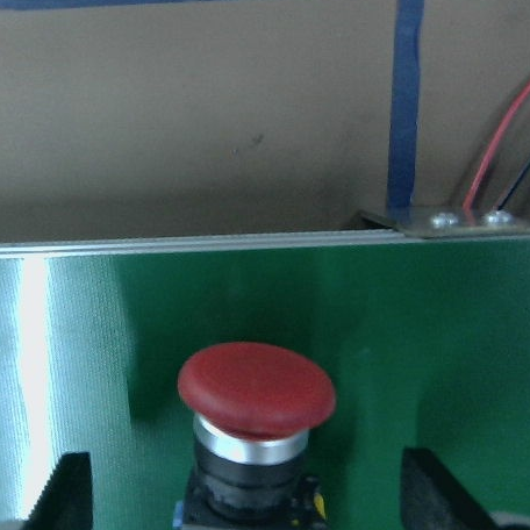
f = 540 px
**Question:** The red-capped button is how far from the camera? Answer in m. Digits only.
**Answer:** 0.131

